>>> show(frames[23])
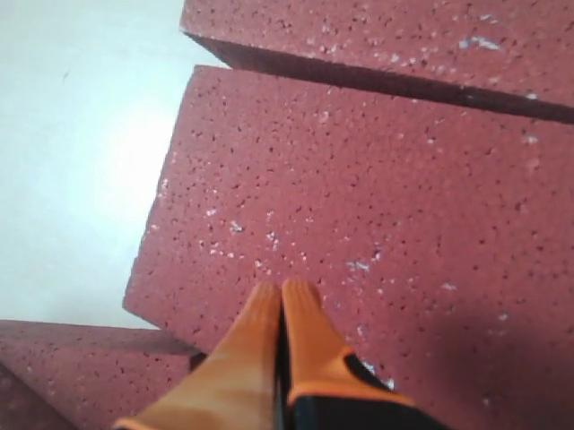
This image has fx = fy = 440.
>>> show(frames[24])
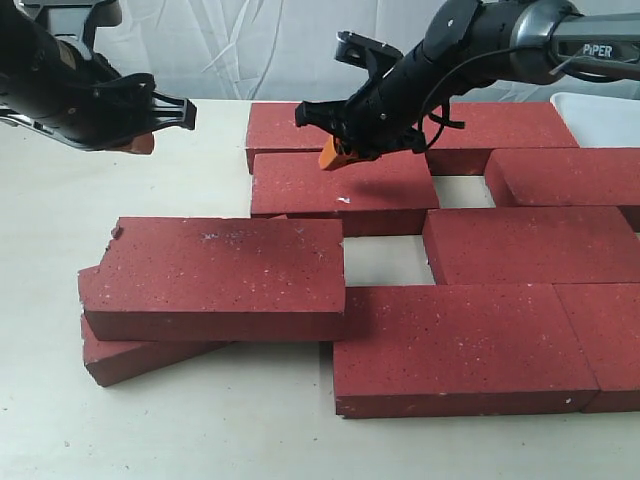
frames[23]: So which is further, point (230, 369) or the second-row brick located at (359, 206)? The second-row brick located at (359, 206).
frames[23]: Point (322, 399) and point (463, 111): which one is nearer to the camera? Point (322, 399).
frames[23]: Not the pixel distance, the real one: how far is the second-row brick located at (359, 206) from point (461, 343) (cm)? 5.7 centimetres.
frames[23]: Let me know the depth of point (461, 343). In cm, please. 14.5 centimetres.
